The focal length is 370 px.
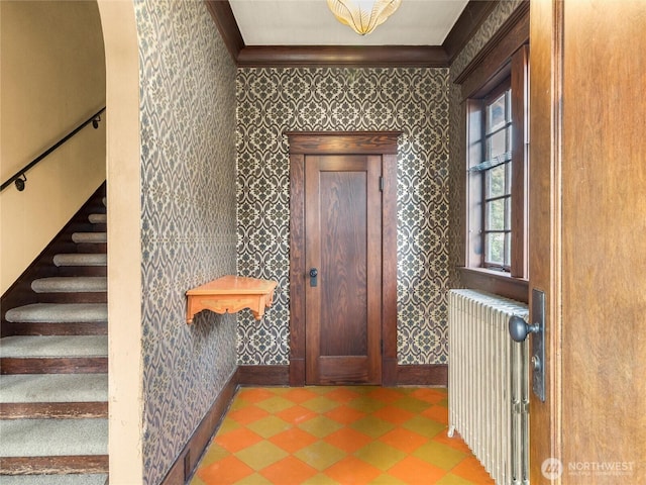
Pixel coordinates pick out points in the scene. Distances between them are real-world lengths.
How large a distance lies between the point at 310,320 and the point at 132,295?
204 centimetres

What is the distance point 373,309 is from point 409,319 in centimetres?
35

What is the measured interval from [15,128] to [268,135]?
1843 millimetres

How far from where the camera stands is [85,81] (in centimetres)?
327

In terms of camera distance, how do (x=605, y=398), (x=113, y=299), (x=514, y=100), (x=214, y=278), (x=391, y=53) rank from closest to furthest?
(x=605, y=398) < (x=113, y=299) < (x=514, y=100) < (x=214, y=278) < (x=391, y=53)

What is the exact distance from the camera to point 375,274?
11.1 feet

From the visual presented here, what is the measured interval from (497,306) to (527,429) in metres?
0.57

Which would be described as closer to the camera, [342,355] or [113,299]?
[113,299]

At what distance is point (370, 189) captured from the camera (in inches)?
133

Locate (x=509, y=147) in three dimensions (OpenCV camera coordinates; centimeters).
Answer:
(127, -65, 251)

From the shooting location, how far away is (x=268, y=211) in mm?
3396

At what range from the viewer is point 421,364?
342 cm

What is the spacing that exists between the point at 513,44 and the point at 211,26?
6.46 ft

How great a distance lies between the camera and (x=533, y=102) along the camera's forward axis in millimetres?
909

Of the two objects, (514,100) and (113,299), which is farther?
(514,100)

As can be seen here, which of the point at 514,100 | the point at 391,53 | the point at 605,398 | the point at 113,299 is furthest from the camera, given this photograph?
the point at 391,53

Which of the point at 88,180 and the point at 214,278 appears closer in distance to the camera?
the point at 214,278

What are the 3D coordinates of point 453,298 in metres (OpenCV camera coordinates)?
(0.88, 0.38, 2.47)

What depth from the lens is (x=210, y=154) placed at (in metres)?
2.57

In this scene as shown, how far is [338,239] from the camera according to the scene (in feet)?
11.2

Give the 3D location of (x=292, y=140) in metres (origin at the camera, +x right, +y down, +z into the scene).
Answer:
(-0.28, -0.93, 3.37)

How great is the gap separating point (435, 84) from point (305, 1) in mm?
1407

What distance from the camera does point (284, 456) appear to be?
2.25 meters
